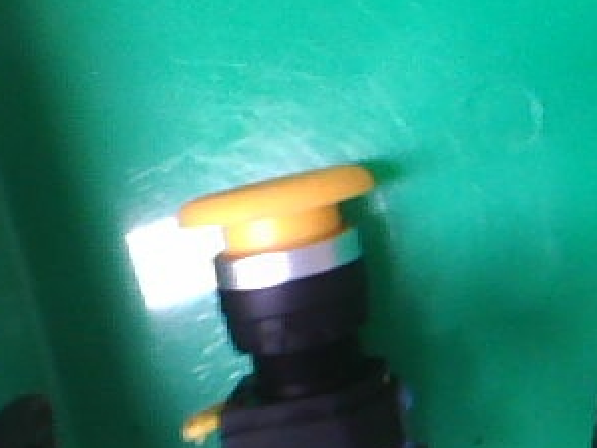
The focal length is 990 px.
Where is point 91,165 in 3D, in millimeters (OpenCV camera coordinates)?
(-47, -13, 224)

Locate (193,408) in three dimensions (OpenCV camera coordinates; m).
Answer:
(-0.023, 0.041, 0.221)

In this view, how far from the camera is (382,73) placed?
0.709ft

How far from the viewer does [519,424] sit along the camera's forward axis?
0.697ft

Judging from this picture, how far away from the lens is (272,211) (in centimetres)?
18.3

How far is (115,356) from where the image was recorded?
0.22m

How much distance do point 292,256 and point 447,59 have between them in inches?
2.40

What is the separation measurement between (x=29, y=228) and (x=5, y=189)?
10mm

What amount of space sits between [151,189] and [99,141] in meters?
0.02

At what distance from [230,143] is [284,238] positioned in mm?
42

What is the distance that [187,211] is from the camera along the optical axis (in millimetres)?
191

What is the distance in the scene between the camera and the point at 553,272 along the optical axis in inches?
8.32

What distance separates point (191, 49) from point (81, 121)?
3.0 centimetres

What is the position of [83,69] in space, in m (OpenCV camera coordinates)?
(-0.049, -0.035, 0.224)

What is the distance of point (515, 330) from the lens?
212 mm

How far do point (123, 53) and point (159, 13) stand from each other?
12 mm

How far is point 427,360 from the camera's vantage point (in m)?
0.21

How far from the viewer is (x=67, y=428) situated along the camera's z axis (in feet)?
0.74
